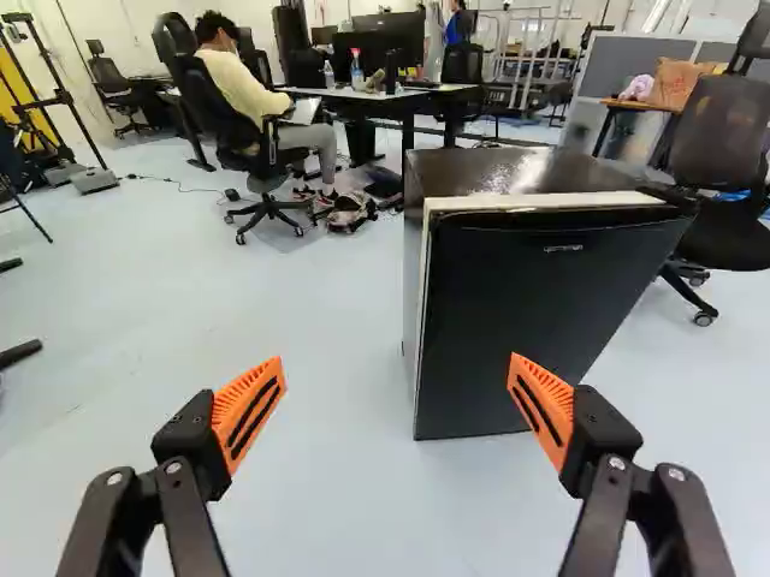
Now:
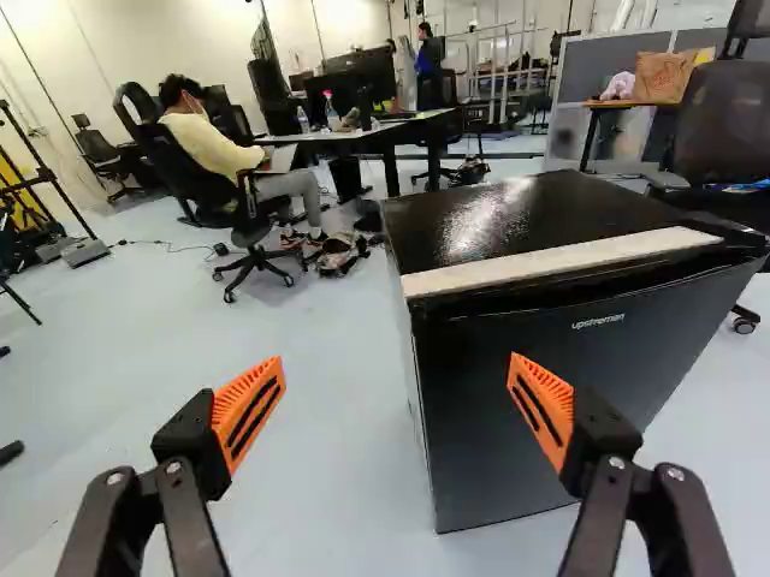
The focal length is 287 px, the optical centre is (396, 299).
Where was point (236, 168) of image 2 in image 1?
[262, 112]
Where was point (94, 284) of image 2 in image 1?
[104, 212]
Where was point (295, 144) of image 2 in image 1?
[318, 98]
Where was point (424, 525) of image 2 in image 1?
[404, 435]
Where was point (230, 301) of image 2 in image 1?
[241, 243]
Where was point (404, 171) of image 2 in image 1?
[420, 143]
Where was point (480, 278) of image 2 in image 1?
[488, 203]
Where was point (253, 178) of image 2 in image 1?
[276, 125]
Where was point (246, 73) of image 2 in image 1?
[269, 19]
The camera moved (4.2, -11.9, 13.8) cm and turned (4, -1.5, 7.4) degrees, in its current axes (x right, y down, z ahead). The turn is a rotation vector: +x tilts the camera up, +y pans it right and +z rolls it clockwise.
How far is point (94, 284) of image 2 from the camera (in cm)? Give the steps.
In image 1: (104, 212)
Lens distortion: too large to triangulate
Estimated depth ≈ 236.8 cm
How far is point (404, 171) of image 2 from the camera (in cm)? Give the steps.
In image 1: (420, 143)
Lens distortion: small
Corrected for the turn = (420, 143) rotated by (-4, 1.5, -7.4) degrees = (408, 166)
Disparity in y = 166 - 171 = -5 px, too small to triangulate
Estimated depth ≈ 407.4 cm
